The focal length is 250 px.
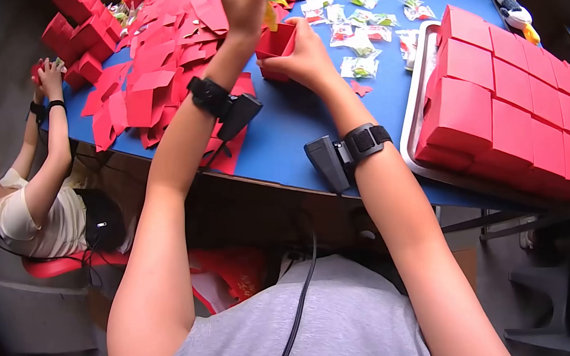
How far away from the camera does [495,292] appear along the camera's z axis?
2.780 feet

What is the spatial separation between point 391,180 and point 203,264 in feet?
2.996

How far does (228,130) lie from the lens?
1.086ft

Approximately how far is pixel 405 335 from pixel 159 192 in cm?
30.7

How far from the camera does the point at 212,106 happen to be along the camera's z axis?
296 millimetres

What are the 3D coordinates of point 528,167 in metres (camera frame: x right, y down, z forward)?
(0.275, 0.000, 0.187)

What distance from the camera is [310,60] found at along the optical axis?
304 mm

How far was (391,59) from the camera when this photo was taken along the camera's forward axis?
0.348 meters

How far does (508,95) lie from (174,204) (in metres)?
0.431

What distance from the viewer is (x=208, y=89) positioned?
28.4 centimetres

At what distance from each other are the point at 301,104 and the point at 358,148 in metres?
0.142

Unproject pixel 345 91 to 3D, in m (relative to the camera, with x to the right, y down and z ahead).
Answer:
(0.075, -0.108, 0.294)

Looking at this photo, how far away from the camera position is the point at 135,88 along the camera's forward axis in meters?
0.398

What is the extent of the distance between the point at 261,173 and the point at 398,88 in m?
0.242

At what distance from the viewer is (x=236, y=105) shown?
31.5 centimetres

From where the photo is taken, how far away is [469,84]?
214 millimetres

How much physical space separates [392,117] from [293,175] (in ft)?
0.543

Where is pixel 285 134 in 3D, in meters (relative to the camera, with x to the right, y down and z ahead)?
(0.001, -0.063, 0.363)
